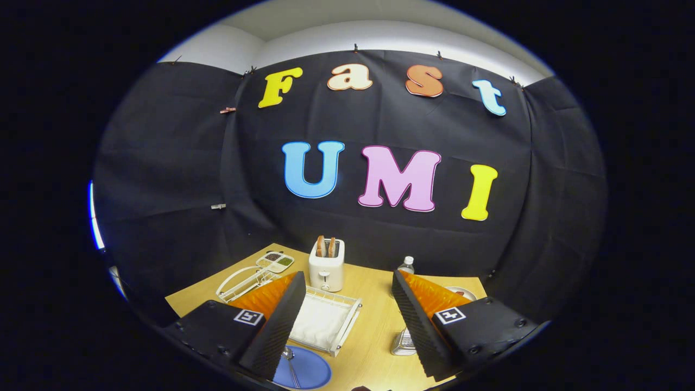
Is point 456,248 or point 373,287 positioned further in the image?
point 456,248

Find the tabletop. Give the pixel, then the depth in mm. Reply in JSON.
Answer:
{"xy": [374, 325], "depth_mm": 415}

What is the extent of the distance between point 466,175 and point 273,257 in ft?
3.230

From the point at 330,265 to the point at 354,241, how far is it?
0.302 m

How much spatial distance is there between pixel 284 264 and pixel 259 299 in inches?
27.52

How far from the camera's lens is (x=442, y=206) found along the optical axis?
0.718 metres

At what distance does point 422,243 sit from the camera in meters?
0.760

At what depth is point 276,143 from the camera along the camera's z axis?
2.714 ft

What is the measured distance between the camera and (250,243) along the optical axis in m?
0.977

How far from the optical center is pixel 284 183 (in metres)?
0.849

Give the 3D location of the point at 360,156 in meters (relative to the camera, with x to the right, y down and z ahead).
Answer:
(0.036, -0.233, 0.753)

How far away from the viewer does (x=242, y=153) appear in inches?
34.82

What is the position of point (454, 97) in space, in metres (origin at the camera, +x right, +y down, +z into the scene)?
(0.500, -0.591, 0.612)

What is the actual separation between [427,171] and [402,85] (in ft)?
1.648

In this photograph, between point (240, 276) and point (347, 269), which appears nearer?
point (240, 276)

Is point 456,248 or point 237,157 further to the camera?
point 237,157

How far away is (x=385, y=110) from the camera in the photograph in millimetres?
696

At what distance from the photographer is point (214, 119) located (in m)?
0.720
